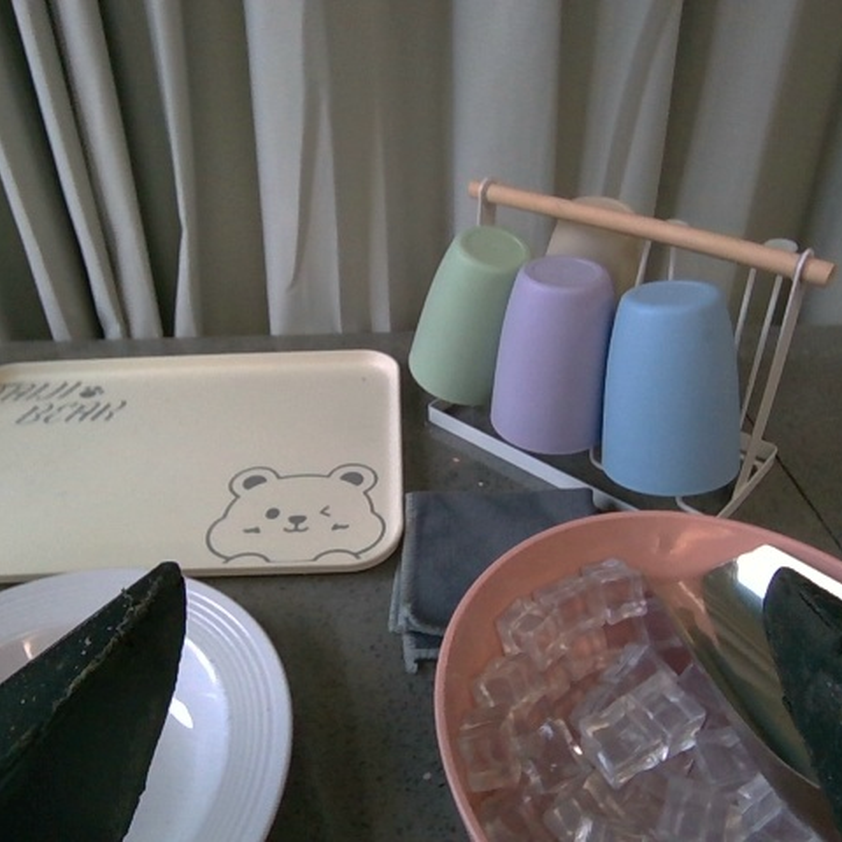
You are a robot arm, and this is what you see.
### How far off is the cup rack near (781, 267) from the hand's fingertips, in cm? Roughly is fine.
35 centimetres

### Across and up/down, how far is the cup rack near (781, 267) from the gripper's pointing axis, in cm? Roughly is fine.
19 centimetres to the right and 4 centimetres down

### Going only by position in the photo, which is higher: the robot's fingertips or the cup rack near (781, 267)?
the cup rack near (781, 267)

